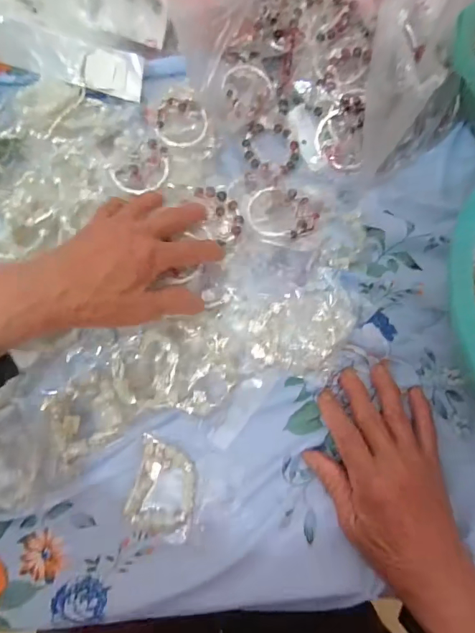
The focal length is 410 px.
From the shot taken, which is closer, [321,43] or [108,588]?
[108,588]

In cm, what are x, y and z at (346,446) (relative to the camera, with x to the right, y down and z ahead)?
(8.0, 9.5, 30.3)

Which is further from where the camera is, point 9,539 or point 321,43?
point 321,43

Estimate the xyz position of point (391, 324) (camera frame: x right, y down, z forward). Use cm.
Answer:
(13.6, 0.7, 36.7)

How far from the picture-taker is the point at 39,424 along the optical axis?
0.328 meters

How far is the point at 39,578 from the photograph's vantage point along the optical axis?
0.983 ft

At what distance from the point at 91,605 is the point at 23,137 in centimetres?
43.1

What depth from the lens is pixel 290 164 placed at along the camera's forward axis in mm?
437

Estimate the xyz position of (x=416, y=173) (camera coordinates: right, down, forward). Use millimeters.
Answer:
(182, -146, 423)

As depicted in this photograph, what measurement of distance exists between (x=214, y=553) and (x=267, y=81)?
454 mm

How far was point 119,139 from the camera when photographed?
435mm

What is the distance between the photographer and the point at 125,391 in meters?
0.331

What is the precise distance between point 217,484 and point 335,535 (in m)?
0.095

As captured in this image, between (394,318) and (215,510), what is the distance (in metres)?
0.220

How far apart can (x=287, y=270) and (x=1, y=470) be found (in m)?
0.281

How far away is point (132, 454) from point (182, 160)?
27.7 centimetres

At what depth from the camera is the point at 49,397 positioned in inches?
13.04

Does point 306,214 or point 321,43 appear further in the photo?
point 321,43

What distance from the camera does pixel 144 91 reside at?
0.449m

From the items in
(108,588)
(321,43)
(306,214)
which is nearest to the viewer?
(108,588)

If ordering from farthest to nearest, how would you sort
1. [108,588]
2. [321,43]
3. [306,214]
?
1. [321,43]
2. [306,214]
3. [108,588]

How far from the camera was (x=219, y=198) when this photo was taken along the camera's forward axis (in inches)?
15.20

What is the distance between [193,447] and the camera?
0.330m
